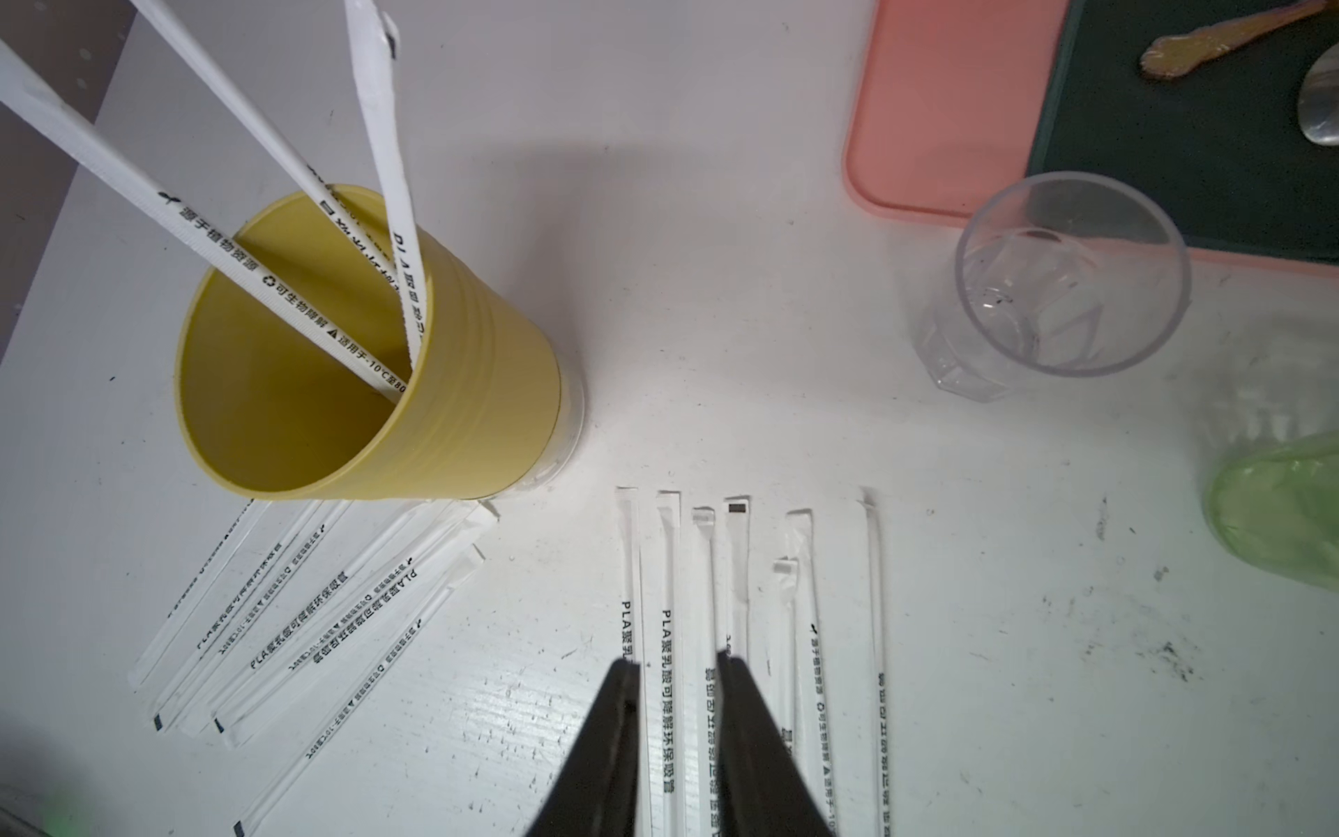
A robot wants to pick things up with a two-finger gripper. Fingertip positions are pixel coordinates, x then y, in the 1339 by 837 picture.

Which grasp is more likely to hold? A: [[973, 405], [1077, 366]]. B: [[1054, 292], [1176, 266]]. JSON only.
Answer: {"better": "B", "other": "finger_hits_object"}

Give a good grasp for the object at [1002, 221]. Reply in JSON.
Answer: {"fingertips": [[914, 295], [1107, 396]]}

